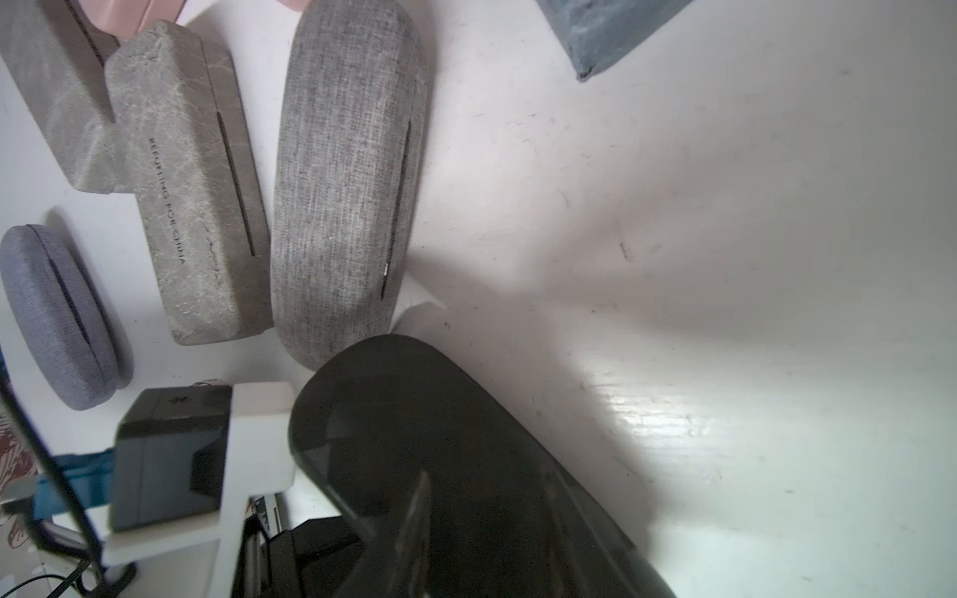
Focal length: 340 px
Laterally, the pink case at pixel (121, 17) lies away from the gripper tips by twenty-one centimetres left.
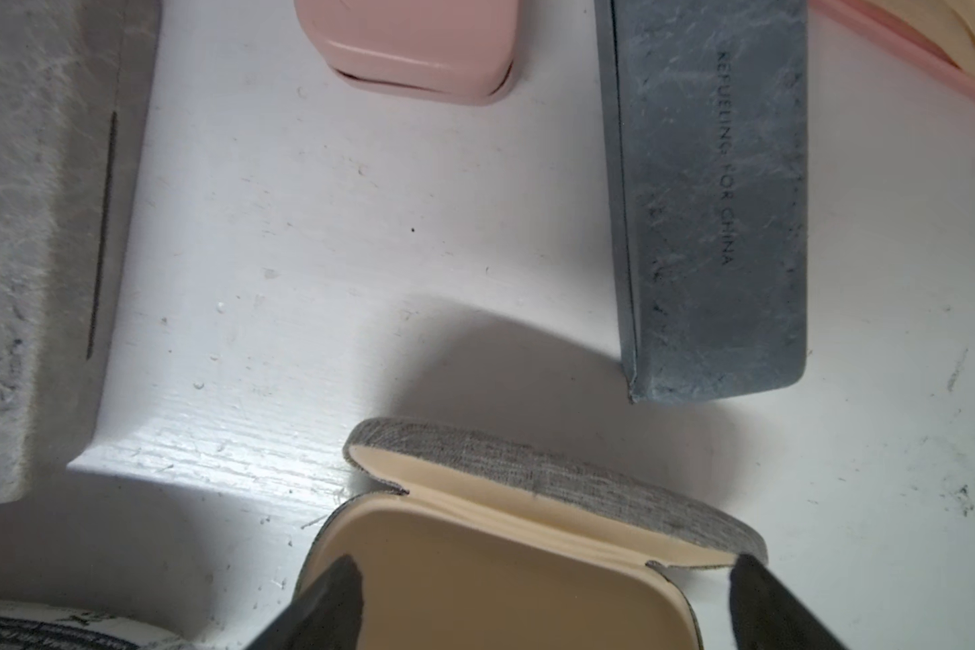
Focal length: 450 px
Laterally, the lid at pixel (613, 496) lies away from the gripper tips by two centimetres right.
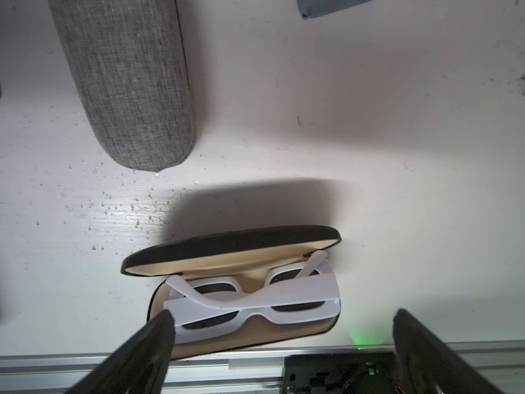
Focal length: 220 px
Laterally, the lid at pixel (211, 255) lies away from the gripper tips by five centimetres left.
